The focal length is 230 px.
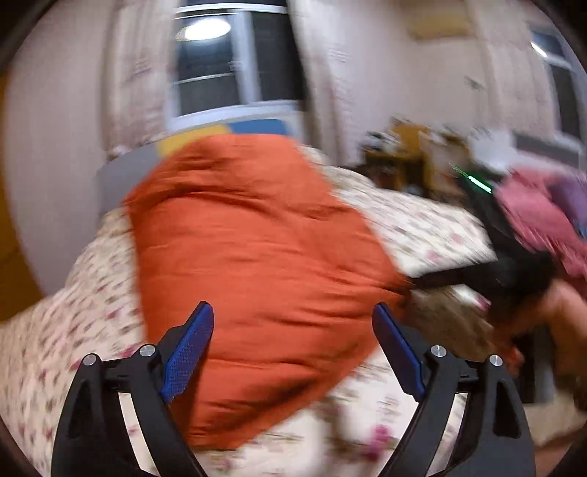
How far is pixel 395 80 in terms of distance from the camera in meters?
1.650

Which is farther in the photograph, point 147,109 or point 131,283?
point 147,109

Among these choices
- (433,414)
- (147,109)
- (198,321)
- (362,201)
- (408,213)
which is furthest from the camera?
(147,109)

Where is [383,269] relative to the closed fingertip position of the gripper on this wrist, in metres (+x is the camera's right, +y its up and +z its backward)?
(0.087, 0.012, -0.076)

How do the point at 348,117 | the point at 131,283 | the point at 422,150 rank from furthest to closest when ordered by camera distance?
1. the point at 422,150
2. the point at 348,117
3. the point at 131,283

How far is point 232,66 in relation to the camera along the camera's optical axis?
125.1cm

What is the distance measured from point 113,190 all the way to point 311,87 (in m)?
1.341

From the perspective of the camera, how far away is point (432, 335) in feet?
0.580

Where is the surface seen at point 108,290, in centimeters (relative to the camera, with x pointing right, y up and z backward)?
(-36.3, -8.7, -32.7)

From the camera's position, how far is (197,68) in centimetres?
114.8

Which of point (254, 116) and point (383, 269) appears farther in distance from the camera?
point (254, 116)

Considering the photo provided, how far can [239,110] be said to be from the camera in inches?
51.76

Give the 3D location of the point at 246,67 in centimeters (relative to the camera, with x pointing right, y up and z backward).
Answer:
(-33.1, 124.8, -120.1)

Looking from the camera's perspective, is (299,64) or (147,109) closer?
(147,109)

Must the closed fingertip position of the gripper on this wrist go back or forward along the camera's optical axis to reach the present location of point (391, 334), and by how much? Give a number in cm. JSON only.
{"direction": "back", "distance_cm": 4.4}

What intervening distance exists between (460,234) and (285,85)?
5.326ft

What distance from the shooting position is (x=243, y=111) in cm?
132.7

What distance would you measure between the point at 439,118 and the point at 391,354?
2.730 m

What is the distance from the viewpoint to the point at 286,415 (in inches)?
5.13

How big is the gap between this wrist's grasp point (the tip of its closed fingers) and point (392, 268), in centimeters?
12.8

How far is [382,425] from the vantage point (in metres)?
0.115

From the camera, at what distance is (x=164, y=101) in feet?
2.963

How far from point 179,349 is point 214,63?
185.4 centimetres

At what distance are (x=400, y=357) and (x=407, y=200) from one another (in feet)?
1.819

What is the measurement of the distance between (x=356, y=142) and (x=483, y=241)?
1419 mm

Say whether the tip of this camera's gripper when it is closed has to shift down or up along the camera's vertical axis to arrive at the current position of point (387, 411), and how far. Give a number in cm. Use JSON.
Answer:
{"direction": "down", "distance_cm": 8.8}

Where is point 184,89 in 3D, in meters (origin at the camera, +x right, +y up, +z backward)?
(-0.766, 1.099, -1.178)
